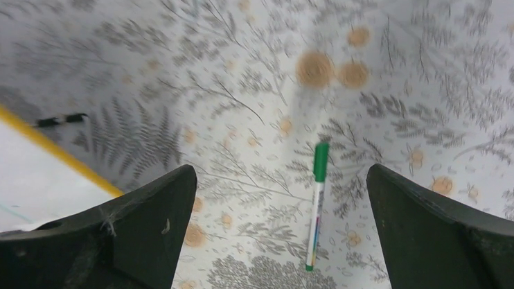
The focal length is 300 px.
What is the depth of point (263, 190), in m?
0.338
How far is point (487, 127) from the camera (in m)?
0.286
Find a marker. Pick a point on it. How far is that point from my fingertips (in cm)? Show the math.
Where the fingertips would meet: at (281, 170), depth ~ 14.9 cm
Marker: at (316, 203), depth ~ 32.6 cm
Forward = object depth - fingertip depth = 32.6 - 14.9 = 17.7 cm
Right of the fingertips ~ 3.8 cm
Down from the fingertips ~ 5.8 cm
Distance = sqrt(forward**2 + right**2 + down**2) = sqrt(17.7**2 + 3.8**2 + 5.8**2) = 19.0 cm
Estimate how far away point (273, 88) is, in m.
0.327
